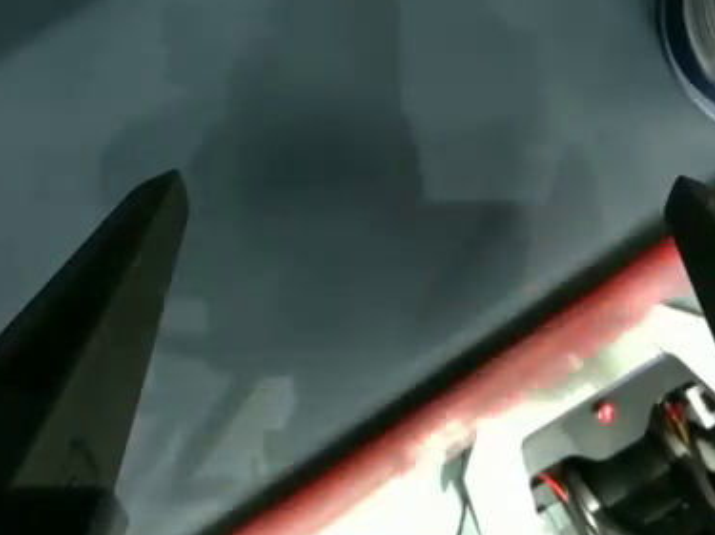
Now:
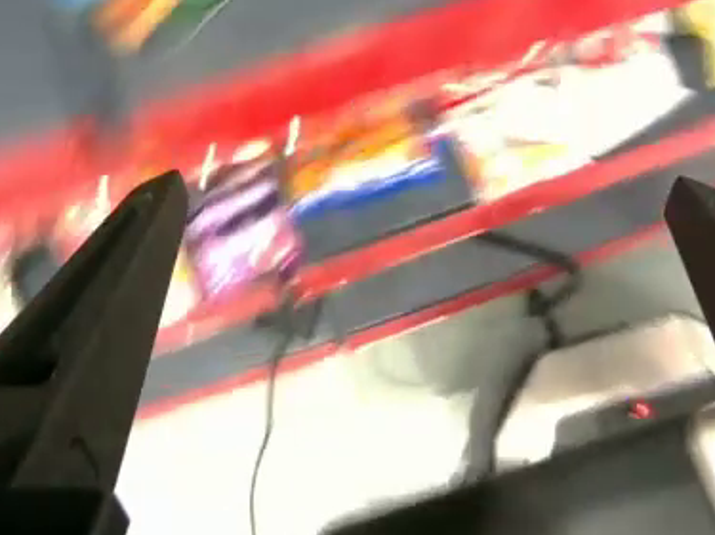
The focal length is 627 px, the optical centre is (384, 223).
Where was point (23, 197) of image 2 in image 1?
out of view
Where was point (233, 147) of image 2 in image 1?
out of view
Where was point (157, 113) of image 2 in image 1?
out of view
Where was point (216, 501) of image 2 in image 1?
out of view
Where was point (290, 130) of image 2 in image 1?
out of view
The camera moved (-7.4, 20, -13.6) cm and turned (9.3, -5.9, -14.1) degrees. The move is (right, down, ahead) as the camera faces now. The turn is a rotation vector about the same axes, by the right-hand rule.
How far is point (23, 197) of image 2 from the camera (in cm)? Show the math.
In image 1: out of view, so can't triangulate
Depth ≈ 30.2 cm
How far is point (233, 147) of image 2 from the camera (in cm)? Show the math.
In image 1: out of view, so can't triangulate
Depth ≈ 30.9 cm
